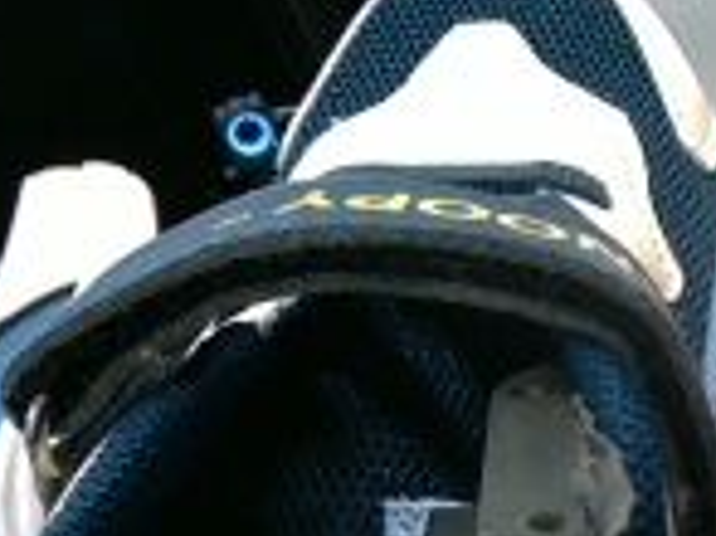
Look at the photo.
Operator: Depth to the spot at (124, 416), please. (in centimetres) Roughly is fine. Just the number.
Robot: 11
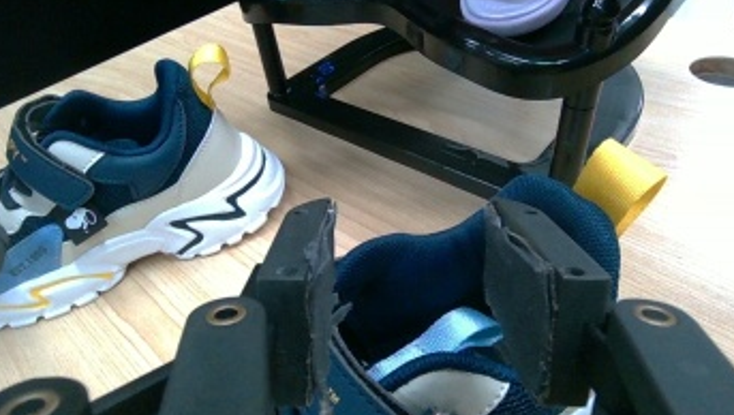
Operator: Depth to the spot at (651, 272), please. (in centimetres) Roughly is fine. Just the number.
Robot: 24
